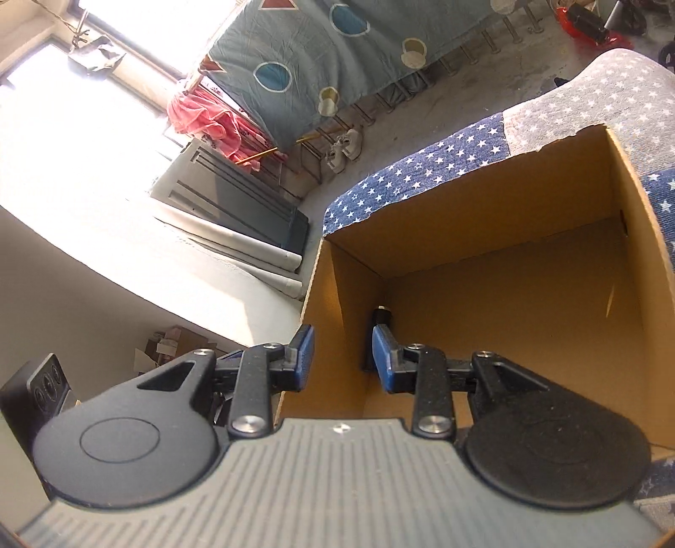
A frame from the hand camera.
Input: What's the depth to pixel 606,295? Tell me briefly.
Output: From the viewpoint of this photo, pixel 606,295 is 8.0 inches away.
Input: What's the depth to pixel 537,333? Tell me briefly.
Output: From the viewpoint of this photo, pixel 537,333 is 9.5 inches away.
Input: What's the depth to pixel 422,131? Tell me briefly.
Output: From the viewpoint of this photo, pixel 422,131 is 57.9 inches away.
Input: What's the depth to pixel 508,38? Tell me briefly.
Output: From the viewpoint of this photo, pixel 508,38 is 49.0 inches away.
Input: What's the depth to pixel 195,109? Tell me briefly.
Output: From the viewpoint of this photo, pixel 195,109 is 70.5 inches away.
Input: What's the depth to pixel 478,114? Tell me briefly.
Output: From the viewpoint of this photo, pixel 478,114 is 48.2 inches away.
